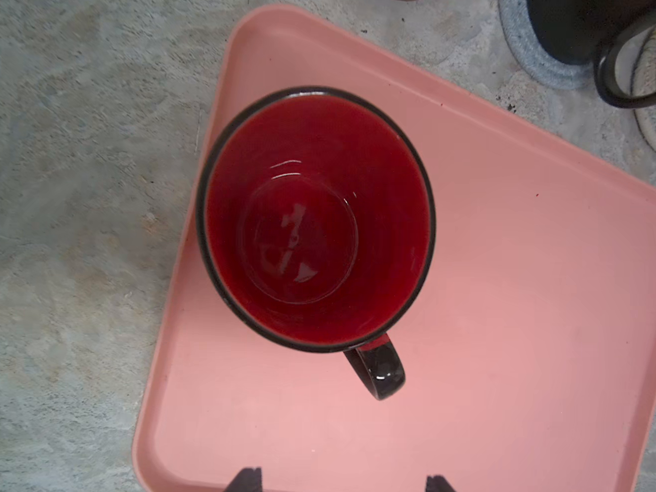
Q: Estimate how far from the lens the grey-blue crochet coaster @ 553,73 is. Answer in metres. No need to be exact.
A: 0.24 metres
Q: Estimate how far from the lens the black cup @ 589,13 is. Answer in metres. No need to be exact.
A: 0.21 metres
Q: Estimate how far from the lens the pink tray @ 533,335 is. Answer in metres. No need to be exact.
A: 0.26 metres
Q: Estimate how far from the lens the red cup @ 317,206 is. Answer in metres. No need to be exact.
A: 0.20 metres
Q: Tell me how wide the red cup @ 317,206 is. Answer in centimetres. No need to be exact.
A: 9 centimetres
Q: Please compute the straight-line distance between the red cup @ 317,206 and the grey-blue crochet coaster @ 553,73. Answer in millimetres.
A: 200 millimetres
